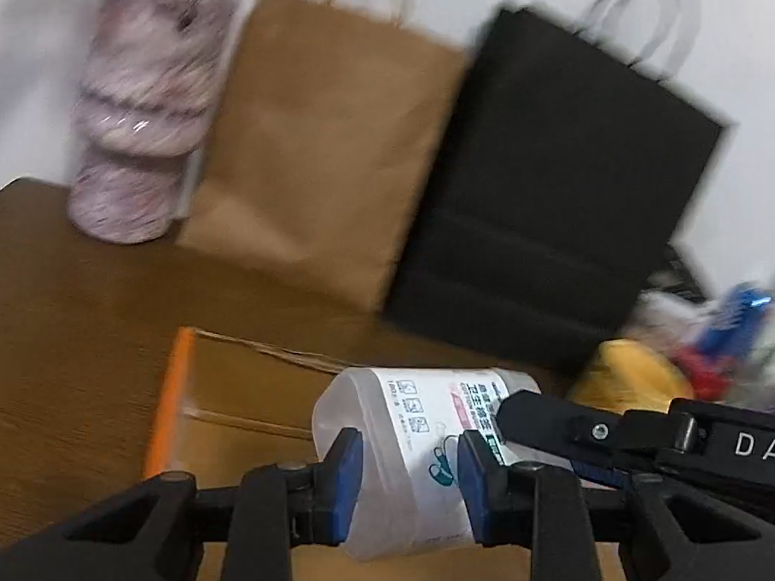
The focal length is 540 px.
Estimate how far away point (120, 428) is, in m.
0.289
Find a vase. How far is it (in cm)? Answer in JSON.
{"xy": [144, 110], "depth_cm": 38.1}
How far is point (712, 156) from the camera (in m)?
0.487
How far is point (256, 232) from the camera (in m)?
0.500
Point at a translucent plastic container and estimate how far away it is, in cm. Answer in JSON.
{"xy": [410, 415], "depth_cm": 16.1}
